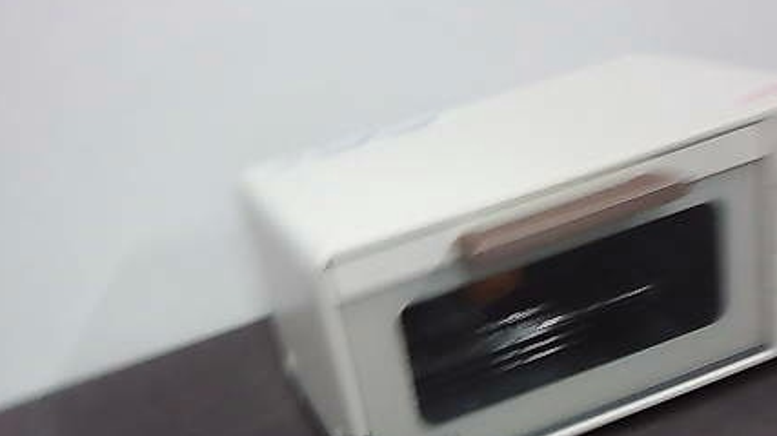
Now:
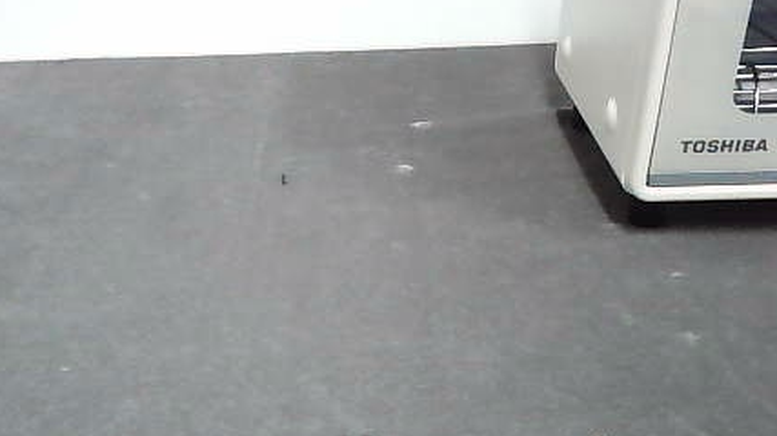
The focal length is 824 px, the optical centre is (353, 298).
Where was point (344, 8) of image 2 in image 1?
[88, 339]
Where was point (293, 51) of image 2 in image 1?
[52, 390]
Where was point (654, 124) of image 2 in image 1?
out of view
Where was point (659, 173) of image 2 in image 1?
out of view
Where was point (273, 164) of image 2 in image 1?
out of view
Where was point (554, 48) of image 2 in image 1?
[280, 318]
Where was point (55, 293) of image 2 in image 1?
out of view
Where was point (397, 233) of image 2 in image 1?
out of view
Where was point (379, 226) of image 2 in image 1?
out of view
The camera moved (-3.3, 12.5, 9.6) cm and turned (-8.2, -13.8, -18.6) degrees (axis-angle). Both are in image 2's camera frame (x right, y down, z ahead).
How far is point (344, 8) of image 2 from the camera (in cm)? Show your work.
Same point in image 1: (88, 339)
Lens distortion: small
Without the rotation = (88, 339) rotated by (8.2, 13.8, 18.6) degrees = (310, 171)
Parallax in y = 171 − 8 = 163 px
Pixels from centre = 171 − 298 = -127 px
Depth = (focal length × move down − pixels from centre × move ahead) / parallax = (824 × 12.5 − (-127) × 9.6) / 163 = (10300 − (-1219.2)) / 163 = 11519.2 / 163 = 70.7 cm
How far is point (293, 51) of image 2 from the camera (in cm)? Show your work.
Same point in image 1: (52, 390)
Lens distortion: small
Without the rotation = (52, 390) rotated by (8.2, 13.8, 18.6) degrees = (265, 207)
Parallax in y = 207 − 51 = 156 px
Pixels from centre = 207 − 298 = -91 px
Depth = (focal length × move down − pixels from centre × move ahead) / parallax = (824 × 12.5 − (-91) × 9.6) / 156 = (10300 − (-873.6)) / 156 = 11173.6 / 156 = 71.6 cm
